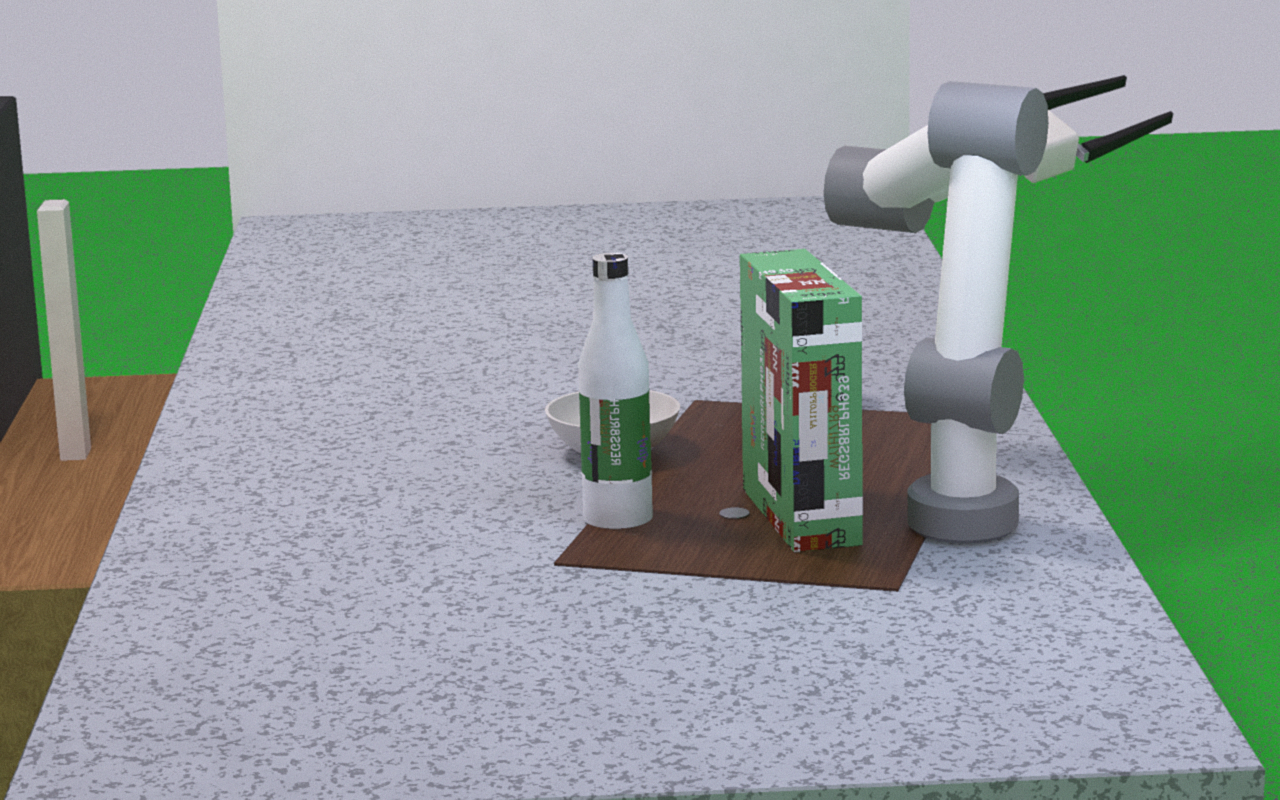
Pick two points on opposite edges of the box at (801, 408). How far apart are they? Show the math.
Actual size ≈ 26.5 cm
Opposite edges: (801, 249), (801, 551)
Size in the image = 551 - 249 = 302 px
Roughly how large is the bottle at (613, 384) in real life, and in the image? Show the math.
Actual size ≈ 23.7 cm
Opposite edges: (609, 253), (618, 527)
Size in the image = sqrt((618 - 609)^2 + (527 - 253)^2) = 274 px
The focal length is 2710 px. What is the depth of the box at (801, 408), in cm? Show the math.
Depth = focal length * actual size / size in the image = 2710 * 26.5 / 302 = 237.8 cm
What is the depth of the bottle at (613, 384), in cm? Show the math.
Depth = focal length * actual size / size in the image = 2710 * 23.7 / 274 = 234.4 cm
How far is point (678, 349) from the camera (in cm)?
284.7
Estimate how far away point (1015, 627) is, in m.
2.086
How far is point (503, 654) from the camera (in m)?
2.060
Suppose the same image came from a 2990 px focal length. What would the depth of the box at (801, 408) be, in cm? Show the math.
Depth = focal length * actual size / size in the image = 2990 * 26.5 / 302 = 262.4 cm
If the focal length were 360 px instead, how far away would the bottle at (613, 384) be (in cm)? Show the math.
Depth = focal length * actual size / size in the image = 360 * 23.7 / 274 = 31.1 cm
